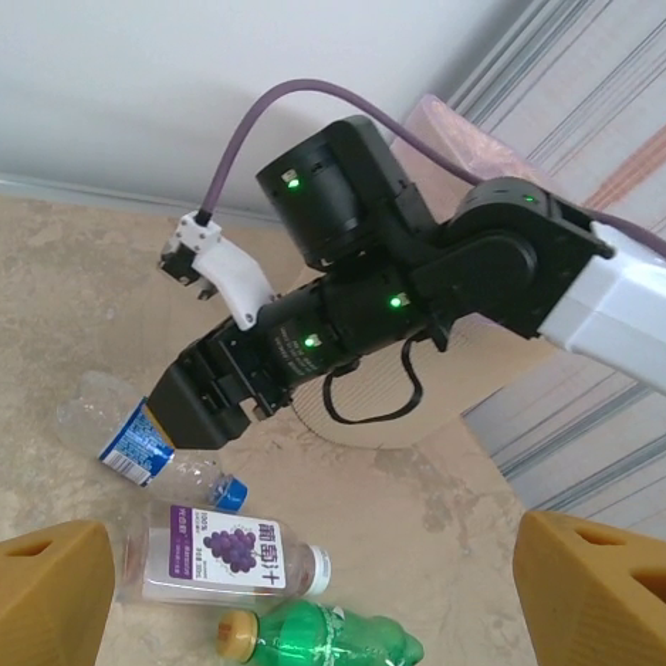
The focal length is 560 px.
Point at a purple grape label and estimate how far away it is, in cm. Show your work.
Position in the image: (182, 514)
Edge pixels: (181, 507), (181, 578)
Span in pixels = 578 - 507 = 71 px
Physical span ≈ 4.9 cm
Depth = focal length * physical span / span in pixels = 560 * 4.9 / 71 = 38.6 cm
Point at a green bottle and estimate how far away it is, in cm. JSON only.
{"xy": [304, 642], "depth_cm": 37.3}
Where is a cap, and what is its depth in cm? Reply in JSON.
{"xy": [239, 625], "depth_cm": 36.5}
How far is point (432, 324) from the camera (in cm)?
30.3
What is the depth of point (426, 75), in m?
0.859
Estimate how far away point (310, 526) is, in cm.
51.3
